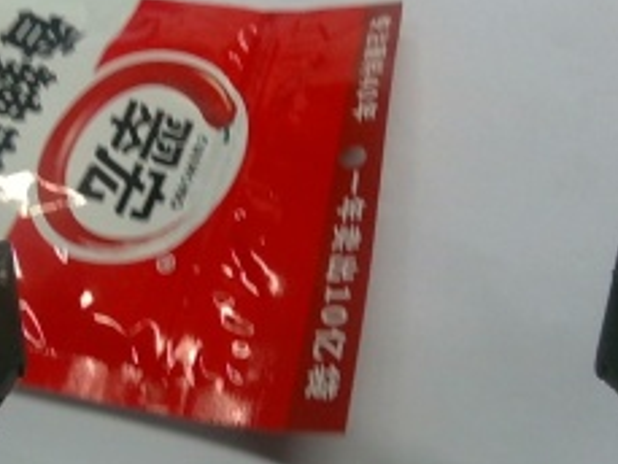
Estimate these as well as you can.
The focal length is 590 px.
Q: Does the gap between the lens and point (460, 233) exceed 100mm?
A: Yes.
Q: Quick one: depth of the pouch at pixel (133, 187), in mm? No need to be exact.
A: About 174mm from the camera.
Q: Tell me the distance from the camera to point (562, 227). Report lengths in mm. No need to be exact.
A: Close to 181mm.
Q: Quick one: point (287, 138) or point (298, 333), which is farther out from the camera?
A: Farther: point (287, 138)
